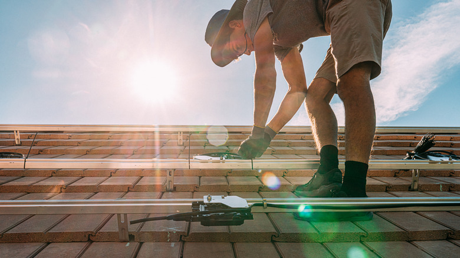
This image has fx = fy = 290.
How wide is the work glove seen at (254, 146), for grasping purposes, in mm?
104 mm.
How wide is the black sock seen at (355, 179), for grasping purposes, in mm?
76 mm.
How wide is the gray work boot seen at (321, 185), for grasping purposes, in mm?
110 mm.
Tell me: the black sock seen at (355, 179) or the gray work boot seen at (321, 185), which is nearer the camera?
The black sock.
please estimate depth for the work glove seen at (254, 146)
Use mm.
1348 mm.
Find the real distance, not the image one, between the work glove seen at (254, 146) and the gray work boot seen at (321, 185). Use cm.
33.5 cm.
